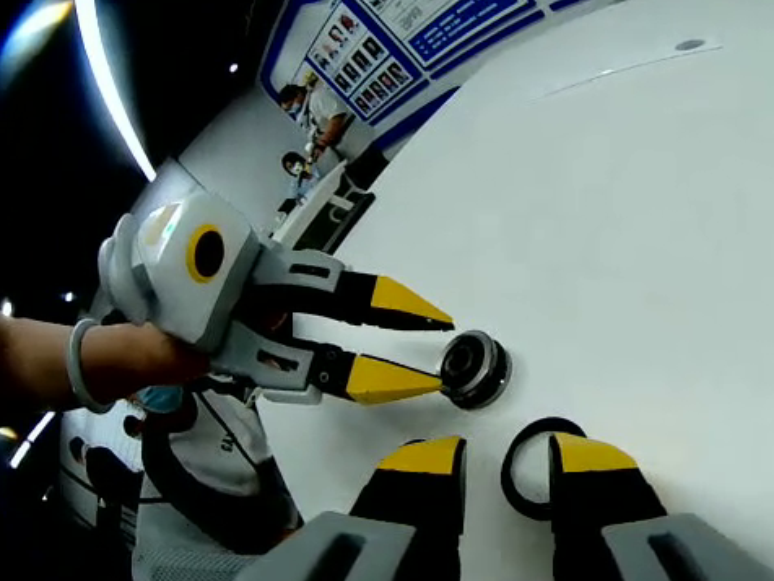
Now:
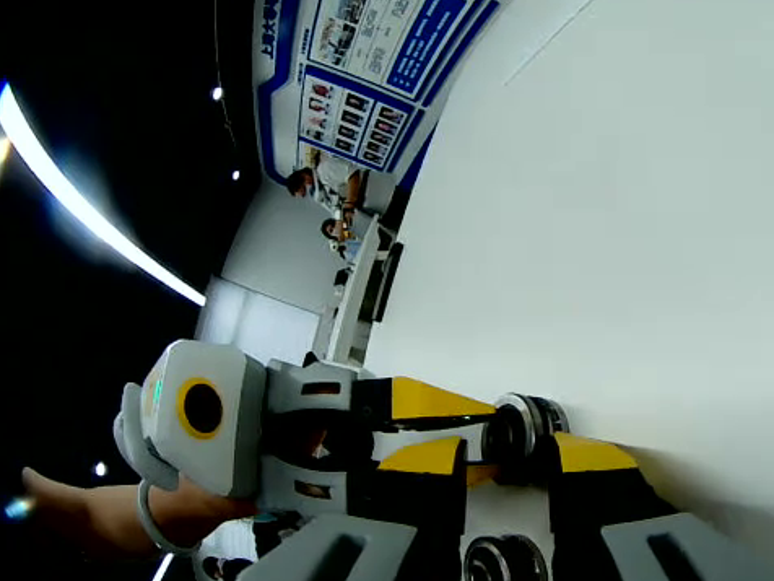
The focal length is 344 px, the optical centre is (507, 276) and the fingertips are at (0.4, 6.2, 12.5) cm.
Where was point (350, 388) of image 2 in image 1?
[338, 275]
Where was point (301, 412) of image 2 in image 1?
[284, 287]
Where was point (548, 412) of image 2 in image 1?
[504, 356]
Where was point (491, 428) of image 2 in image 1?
[453, 351]
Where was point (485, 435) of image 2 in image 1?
[446, 353]
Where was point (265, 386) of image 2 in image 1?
[256, 258]
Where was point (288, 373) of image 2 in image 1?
[276, 254]
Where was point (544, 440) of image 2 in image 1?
[498, 370]
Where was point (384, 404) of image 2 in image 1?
[366, 294]
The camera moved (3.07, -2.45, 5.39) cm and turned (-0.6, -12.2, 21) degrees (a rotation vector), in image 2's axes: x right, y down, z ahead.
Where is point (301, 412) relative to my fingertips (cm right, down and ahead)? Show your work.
In image 1: (284, 287)
Lens distortion: too large to triangulate
Estimated depth: about 14.3 cm
Right of the camera: about -10.5 cm
Down from the camera: about 6.9 cm
From the fingertips = (right, down, depth) - fingertips = (-10.5, 6.9, 14.3) - (0.4, 6.2, 12.5) = (-10.9, 0.7, 1.8) cm
Between the fingers? no
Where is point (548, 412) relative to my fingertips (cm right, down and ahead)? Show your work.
In image 1: (504, 356)
Lens distortion: too large to triangulate
Estimated depth: about 13.3 cm
Right of the camera: about 1.7 cm
Down from the camera: about 5.6 cm
From the fingertips = (right, down, depth) - fingertips = (1.7, 5.6, 13.3) - (0.4, 6.2, 12.5) = (1.3, -0.6, 0.8) cm
Between the fingers? maybe
